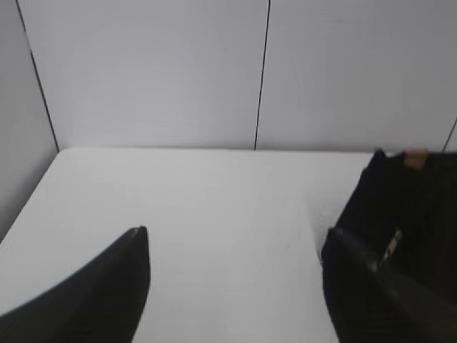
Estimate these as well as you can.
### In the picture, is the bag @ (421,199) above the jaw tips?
yep

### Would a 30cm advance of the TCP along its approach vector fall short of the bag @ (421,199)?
nope

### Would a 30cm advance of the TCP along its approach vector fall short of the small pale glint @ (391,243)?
nope

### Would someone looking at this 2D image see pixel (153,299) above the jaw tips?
nope

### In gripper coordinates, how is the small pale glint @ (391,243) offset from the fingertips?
16.7cm right, 14.2cm down, 21.5cm forward

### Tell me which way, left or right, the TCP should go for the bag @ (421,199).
right

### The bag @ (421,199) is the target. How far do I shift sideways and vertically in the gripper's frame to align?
18.4cm right, 8.7cm down

